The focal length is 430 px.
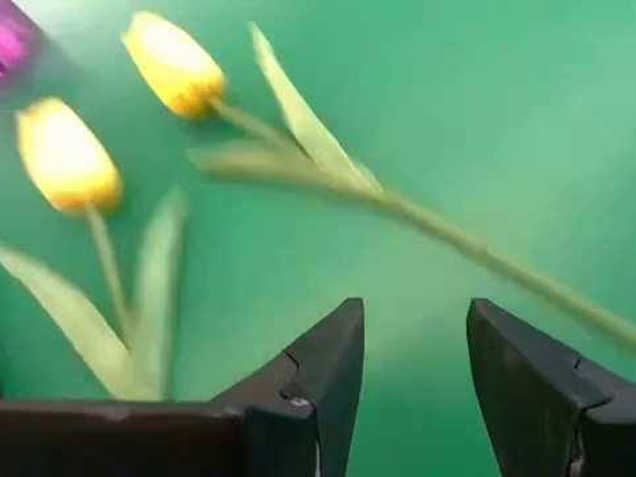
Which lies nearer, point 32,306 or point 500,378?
point 500,378

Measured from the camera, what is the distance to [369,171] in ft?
0.677

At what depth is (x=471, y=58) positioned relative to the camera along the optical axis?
0.715 feet

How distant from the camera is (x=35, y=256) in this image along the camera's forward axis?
0.735ft

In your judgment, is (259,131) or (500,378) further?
(259,131)

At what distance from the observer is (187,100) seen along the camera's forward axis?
0.217 meters

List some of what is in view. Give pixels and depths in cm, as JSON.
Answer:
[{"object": "longer stalk", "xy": [531, 285], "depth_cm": 17.9}]

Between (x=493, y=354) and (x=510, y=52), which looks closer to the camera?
(x=493, y=354)

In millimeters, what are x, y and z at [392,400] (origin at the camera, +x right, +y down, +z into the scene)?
(31, 68, 175)

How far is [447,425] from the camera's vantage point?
169mm

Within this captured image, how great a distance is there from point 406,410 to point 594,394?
0.413 feet

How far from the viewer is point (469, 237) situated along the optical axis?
0.623 feet

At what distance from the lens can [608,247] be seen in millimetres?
178

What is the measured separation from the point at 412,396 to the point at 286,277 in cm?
7.6

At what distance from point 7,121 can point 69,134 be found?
7.7cm

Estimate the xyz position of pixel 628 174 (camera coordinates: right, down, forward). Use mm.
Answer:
(146, -30, 186)

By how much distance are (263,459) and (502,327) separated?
60mm

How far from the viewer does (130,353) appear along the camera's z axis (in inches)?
7.72
